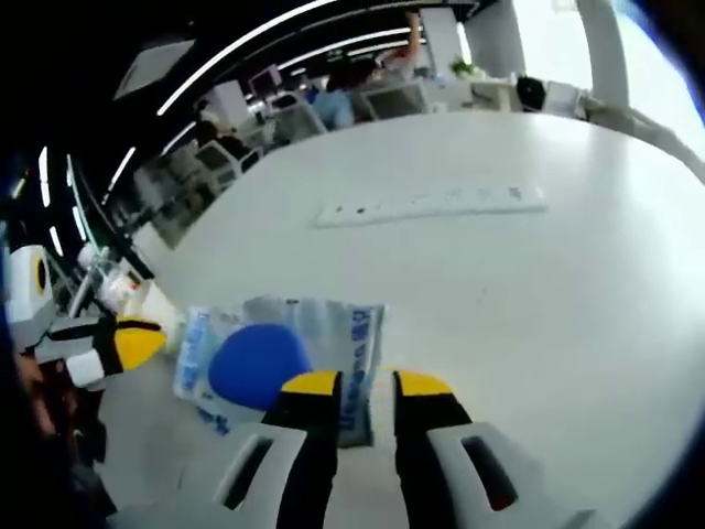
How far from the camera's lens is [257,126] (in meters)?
4.245

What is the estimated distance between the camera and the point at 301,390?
8.0cm

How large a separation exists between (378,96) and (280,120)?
33.38 inches

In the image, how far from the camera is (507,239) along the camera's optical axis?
194 mm

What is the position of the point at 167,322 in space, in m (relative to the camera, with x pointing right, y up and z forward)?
(-0.218, -0.061, 0.188)

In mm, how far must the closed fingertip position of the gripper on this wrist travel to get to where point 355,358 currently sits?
23

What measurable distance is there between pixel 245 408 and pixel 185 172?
207.90 inches

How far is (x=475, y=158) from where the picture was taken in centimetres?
32.5

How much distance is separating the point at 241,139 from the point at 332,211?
2166mm

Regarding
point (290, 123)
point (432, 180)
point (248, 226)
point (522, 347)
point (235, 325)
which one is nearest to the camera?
point (522, 347)

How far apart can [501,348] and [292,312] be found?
16.5cm

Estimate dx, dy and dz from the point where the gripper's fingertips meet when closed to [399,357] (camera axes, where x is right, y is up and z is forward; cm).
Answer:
(1.4, -0.6, 2.4)

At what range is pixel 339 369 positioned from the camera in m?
0.144

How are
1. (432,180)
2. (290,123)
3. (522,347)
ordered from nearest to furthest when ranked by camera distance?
(522,347) < (432,180) < (290,123)

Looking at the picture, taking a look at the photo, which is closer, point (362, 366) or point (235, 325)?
point (362, 366)

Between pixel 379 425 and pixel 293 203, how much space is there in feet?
1.149

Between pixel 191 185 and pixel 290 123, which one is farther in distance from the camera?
pixel 191 185

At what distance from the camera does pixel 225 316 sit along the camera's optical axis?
0.681 feet

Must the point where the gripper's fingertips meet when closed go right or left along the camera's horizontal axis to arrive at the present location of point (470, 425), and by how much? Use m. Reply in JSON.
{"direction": "right", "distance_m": 0.025}

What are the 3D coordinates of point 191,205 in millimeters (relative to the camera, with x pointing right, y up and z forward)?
(-3300, 1204, 3473)

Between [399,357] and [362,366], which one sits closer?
[362,366]

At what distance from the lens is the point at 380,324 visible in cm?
15.1

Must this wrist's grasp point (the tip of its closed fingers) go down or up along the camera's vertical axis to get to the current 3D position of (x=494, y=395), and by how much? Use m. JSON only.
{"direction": "down", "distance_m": 0.024}

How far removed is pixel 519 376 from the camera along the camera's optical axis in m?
0.114

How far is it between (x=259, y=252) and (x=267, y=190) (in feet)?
0.818

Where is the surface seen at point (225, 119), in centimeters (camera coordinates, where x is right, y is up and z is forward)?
(-318.4, 343.8, 387.8)

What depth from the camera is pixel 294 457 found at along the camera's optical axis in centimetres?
4.6
